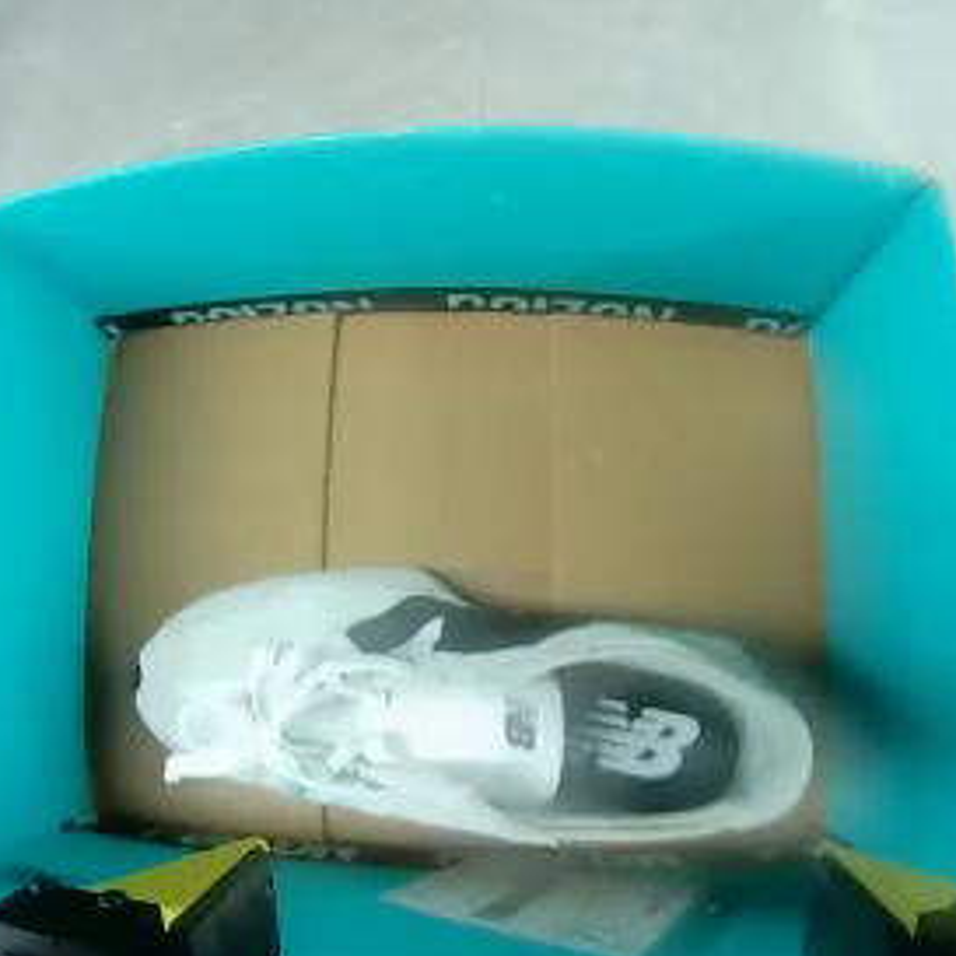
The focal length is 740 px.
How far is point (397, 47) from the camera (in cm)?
37.7
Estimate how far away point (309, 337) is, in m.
0.359
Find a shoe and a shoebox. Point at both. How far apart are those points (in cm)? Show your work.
Shoe: pixel (351, 688), depth ≈ 25.9 cm
Shoebox: pixel (586, 372), depth ≈ 36.2 cm
Difference across the image ≈ 17.1 cm
Depth difference = 36.2 − 25.9 = 10.3 cm
Straight-line distance = √(difference across the image² + depth difference²) = √(17.1² + 10.3²) = 20.0 cm
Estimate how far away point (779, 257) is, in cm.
29.2
